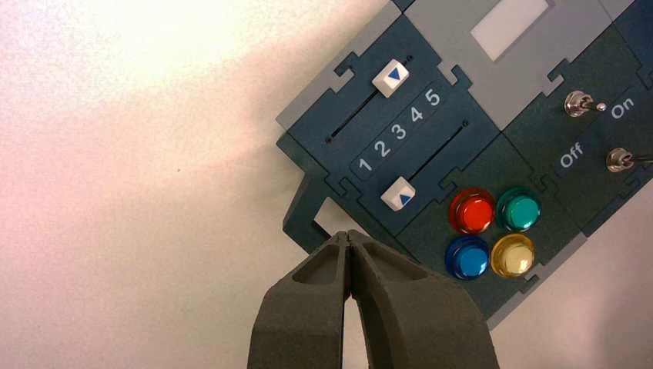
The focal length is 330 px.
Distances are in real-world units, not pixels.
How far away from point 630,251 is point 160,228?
33.6 cm

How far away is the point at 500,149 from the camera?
21.6 cm

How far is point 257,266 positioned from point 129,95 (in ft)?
0.414

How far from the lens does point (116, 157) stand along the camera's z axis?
19.2 cm

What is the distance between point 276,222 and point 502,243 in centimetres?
15.4

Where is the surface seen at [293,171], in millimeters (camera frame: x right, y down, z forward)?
(-20, -8, 206)

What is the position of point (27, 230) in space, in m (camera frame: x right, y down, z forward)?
(-0.175, 0.027, 0.194)

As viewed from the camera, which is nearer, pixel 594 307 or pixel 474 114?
pixel 474 114

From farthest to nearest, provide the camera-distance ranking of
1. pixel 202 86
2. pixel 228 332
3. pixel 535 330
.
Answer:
pixel 535 330 > pixel 228 332 > pixel 202 86

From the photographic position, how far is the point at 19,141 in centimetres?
18.4

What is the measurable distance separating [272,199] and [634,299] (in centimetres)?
29.1

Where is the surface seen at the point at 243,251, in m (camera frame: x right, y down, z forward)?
(-0.052, 0.043, 0.212)

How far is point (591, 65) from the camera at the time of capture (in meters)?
0.213

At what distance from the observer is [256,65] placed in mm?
192

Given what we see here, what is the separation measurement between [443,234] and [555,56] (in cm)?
13.4

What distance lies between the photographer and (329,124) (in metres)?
0.197

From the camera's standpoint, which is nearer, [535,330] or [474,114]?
[474,114]

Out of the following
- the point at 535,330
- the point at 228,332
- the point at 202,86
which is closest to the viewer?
the point at 202,86

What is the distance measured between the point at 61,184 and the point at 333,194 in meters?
0.158

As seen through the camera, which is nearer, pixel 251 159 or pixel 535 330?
pixel 251 159

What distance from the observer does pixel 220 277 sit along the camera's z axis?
213mm

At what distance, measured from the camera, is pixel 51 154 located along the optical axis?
18.8 centimetres

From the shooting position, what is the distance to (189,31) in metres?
0.184
